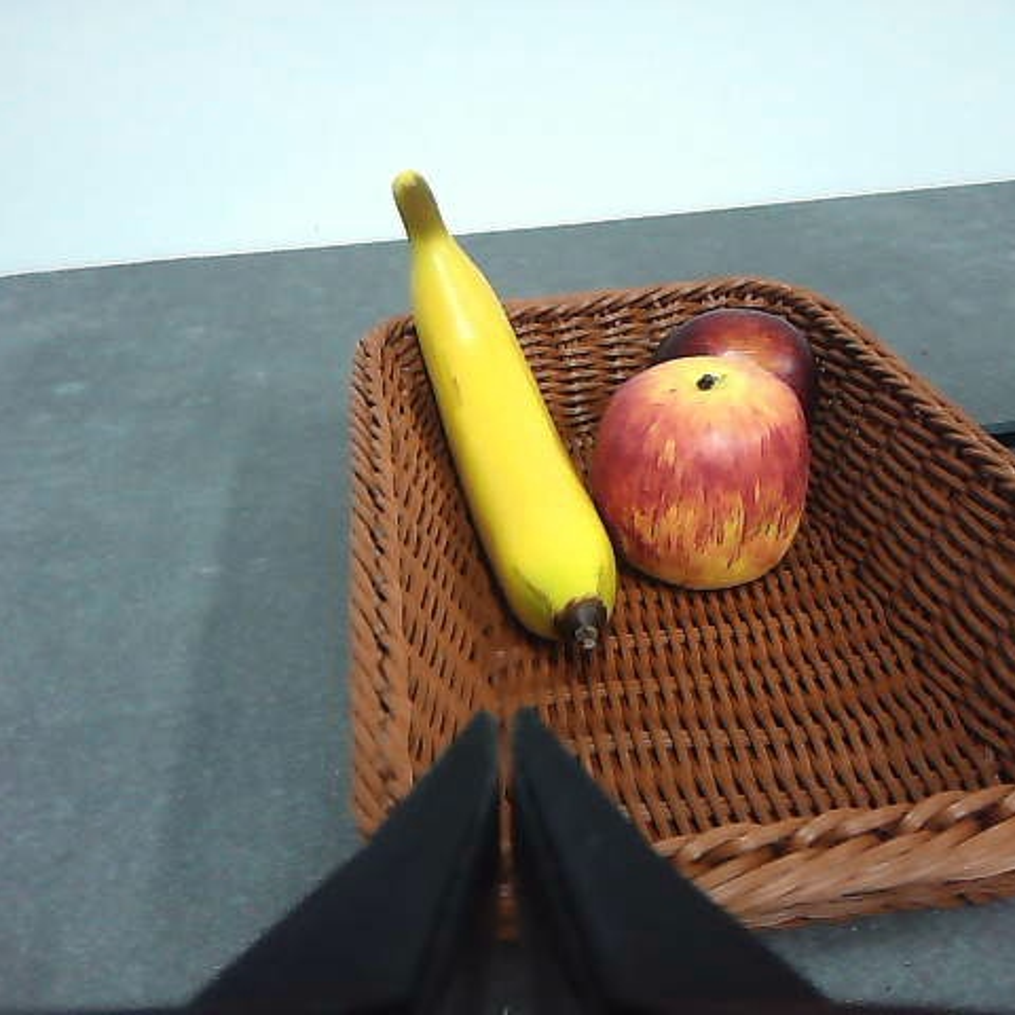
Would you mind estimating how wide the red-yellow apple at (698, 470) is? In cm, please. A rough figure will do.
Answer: I'd say 7 cm.
